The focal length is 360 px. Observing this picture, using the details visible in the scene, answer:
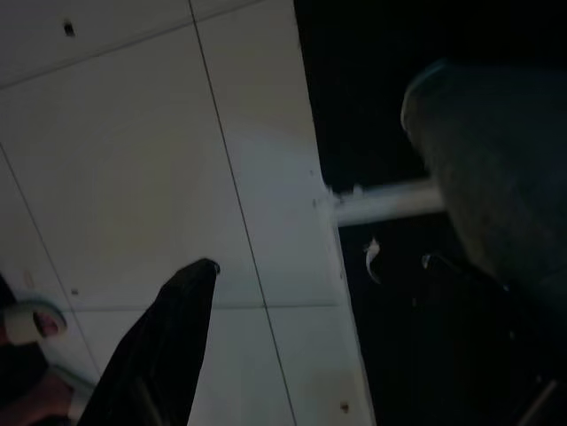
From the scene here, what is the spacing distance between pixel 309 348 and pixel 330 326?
8.5cm

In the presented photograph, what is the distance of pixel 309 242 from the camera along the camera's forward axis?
73.4 cm

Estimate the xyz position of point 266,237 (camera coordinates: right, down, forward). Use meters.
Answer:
(-0.043, 0.053, 0.762)

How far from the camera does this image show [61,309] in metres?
0.994

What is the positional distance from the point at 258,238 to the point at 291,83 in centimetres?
31.8

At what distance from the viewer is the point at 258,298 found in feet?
2.701

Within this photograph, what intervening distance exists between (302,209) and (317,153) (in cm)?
11.5

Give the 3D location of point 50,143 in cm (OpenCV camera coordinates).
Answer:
(-56.1, -16.3, 85.2)

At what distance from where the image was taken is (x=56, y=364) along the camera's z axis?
1075 mm

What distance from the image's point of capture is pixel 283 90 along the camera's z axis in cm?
64.5

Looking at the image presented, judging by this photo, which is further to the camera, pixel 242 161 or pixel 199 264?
pixel 242 161

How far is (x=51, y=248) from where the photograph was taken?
0.931m

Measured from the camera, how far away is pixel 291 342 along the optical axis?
0.839m

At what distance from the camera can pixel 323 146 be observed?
651 millimetres

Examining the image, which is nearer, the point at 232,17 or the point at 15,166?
the point at 232,17

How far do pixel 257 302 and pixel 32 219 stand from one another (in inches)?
24.51

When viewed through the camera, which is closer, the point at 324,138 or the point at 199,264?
the point at 199,264

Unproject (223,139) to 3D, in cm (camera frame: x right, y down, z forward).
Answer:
(-12.5, -14.4, 71.9)

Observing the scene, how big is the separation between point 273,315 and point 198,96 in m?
0.499

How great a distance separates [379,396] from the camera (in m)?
0.816

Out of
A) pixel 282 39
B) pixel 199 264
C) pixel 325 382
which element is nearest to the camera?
pixel 199 264

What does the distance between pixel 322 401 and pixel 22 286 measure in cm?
87.2

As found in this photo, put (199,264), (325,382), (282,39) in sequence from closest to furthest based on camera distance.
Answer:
(199,264), (282,39), (325,382)
